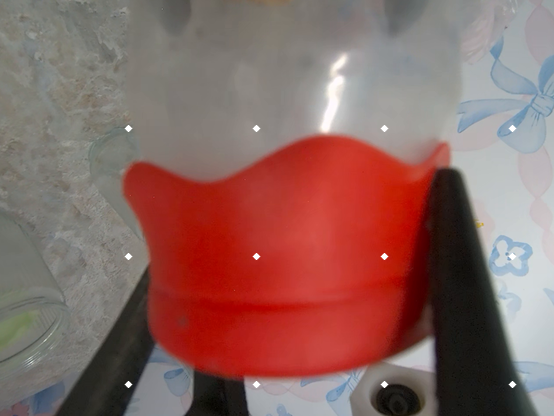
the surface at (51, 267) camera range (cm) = 38.4
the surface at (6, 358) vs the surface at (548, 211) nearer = surface at (6, 358)
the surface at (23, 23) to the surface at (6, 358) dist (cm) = 25.4
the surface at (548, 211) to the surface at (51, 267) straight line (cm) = 70.4
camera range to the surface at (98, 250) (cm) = 42.3
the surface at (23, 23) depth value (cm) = 23.3
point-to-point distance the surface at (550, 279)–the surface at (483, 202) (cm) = 13.9
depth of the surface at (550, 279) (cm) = 44.4
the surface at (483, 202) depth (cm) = 47.7
